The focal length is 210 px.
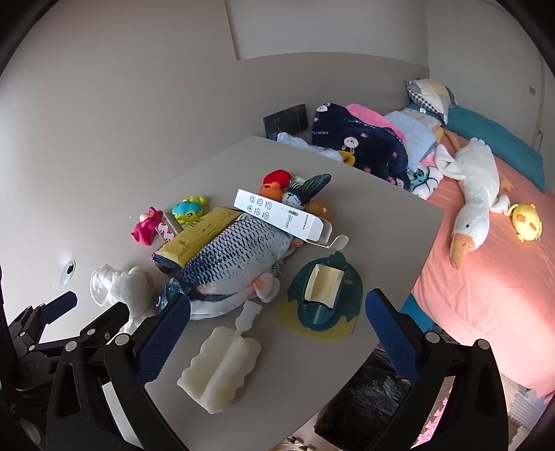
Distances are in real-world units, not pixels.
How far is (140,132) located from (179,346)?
1.304ft

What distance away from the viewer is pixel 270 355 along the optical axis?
18.2 cm

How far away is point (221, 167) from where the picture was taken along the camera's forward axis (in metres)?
0.43

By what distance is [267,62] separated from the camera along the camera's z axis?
42.9cm

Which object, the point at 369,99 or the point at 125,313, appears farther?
the point at 369,99

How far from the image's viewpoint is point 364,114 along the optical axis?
549 mm

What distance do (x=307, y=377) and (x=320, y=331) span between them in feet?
0.16

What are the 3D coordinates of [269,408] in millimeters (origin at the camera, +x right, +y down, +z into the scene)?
(-7, 160, 145)

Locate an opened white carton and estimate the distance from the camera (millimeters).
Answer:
[284, 219], 223 millimeters

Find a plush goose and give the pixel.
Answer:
(475, 205)

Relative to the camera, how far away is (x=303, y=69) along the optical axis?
20.20 inches

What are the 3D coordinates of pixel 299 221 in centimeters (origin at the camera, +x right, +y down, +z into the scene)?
(2.2, -1.1, 20.8)

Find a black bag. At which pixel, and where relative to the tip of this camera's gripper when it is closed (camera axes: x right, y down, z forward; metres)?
(364, 406), offset (0.335, 0.630, 0.434)

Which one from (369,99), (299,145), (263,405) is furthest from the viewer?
(369,99)

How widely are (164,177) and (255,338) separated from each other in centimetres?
40.4

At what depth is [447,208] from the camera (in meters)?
0.61

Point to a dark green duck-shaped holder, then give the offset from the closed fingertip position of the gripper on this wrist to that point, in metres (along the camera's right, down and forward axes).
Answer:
[318, 317], offset (0.038, 0.044, 0.060)

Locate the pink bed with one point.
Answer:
[486, 295]

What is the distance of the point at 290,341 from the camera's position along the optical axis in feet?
0.62

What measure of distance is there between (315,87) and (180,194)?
555mm

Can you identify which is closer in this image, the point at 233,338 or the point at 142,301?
the point at 233,338

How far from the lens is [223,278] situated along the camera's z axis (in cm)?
19.9
